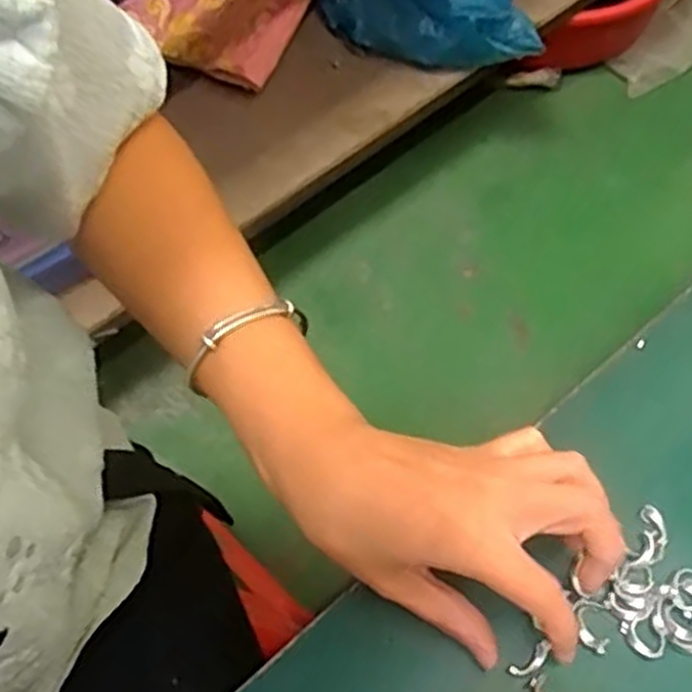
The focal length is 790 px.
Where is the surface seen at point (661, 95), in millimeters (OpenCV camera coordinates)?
(527, -414, 1307)

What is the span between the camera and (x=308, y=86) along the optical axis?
1144 millimetres

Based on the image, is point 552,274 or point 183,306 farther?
point 552,274

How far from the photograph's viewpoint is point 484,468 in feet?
0.997

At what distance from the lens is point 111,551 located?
0.458 m

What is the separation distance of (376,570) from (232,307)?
138 mm

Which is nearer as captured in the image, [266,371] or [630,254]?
[266,371]

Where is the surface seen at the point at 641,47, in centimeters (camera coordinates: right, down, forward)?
(49.9, -49.9, 133.2)

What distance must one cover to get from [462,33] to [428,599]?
36.02 inches

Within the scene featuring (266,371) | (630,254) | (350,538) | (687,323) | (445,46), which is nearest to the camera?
(350,538)

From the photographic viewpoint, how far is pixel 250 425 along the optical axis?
1.094 feet

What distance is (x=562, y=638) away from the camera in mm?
285

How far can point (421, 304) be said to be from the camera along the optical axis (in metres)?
1.240

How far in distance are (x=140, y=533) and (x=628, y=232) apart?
3.307 feet

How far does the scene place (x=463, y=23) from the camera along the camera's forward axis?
1.036 metres

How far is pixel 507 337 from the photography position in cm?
120.5

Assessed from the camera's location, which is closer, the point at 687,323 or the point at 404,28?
the point at 687,323

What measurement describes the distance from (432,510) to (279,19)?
97.3 centimetres

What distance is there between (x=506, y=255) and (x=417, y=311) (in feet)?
0.582

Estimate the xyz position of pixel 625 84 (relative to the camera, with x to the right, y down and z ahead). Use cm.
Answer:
(47.2, -43.7, 132.8)

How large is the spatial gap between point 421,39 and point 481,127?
0.895 feet

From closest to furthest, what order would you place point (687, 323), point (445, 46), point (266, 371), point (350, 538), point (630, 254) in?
point (350, 538) → point (266, 371) → point (687, 323) → point (445, 46) → point (630, 254)

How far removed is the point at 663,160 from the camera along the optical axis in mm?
1265
